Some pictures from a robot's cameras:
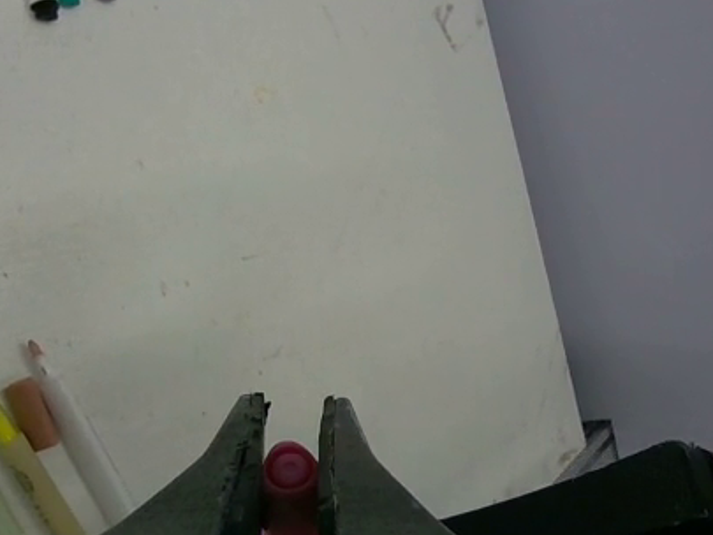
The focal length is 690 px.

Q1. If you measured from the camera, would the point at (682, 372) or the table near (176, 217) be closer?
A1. the table near (176, 217)

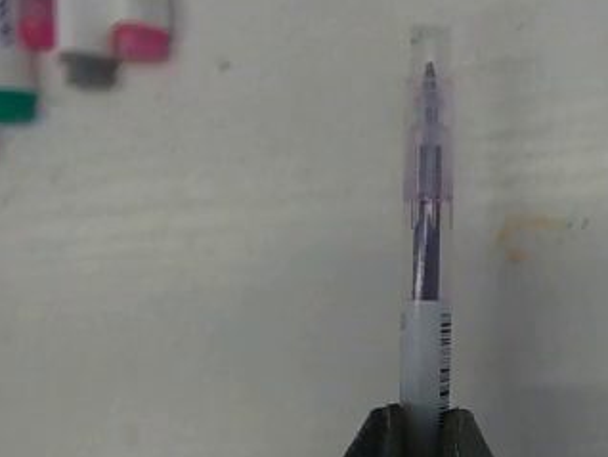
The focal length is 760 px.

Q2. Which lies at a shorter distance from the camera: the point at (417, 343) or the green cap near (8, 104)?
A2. the point at (417, 343)

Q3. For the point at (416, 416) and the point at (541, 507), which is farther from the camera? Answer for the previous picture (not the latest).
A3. the point at (416, 416)

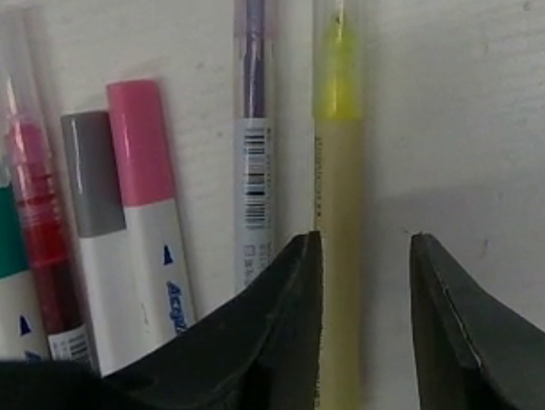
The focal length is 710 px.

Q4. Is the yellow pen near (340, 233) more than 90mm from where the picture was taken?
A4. yes

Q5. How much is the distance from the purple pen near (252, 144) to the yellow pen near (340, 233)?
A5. 31mm

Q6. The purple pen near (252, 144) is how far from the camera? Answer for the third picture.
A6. 176mm

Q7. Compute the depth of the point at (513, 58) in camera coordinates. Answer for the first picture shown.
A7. 751mm

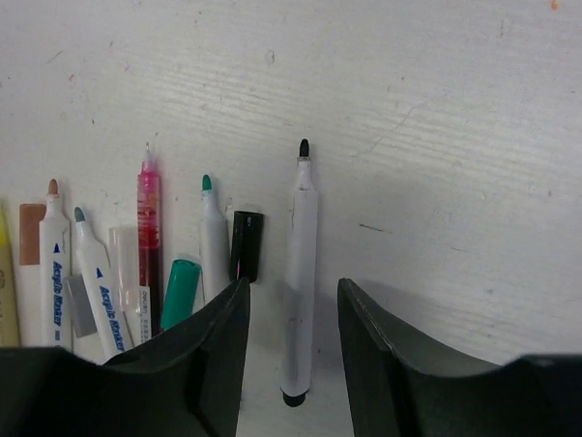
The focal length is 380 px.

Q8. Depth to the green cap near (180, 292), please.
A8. 172mm

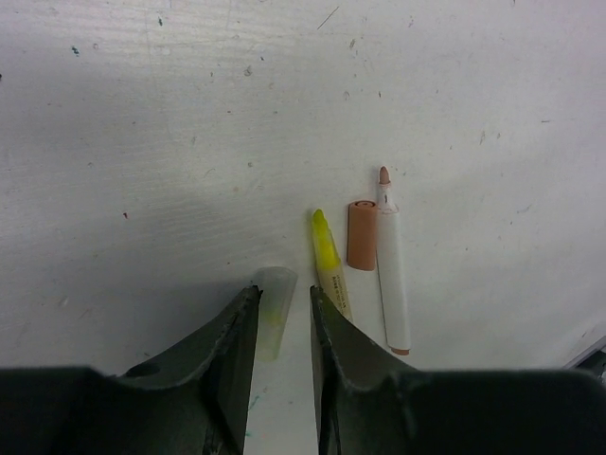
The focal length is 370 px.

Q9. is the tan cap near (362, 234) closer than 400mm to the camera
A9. yes

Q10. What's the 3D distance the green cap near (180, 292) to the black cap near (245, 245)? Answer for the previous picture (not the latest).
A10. 38mm

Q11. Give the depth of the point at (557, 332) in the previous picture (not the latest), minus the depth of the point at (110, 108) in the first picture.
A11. -203mm

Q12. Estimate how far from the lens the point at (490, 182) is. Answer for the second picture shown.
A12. 169mm

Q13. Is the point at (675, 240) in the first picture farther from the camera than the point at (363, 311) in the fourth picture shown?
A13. yes

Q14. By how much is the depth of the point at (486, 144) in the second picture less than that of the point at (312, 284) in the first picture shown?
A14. 268mm

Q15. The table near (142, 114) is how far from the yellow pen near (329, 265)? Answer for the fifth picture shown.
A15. 92mm

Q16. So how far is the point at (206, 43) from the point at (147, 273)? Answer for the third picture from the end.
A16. 58mm

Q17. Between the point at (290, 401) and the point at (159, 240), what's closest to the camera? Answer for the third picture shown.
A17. the point at (290, 401)

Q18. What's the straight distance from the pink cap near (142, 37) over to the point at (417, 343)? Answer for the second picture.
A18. 98mm

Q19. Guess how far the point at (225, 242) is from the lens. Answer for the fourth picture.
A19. 172mm

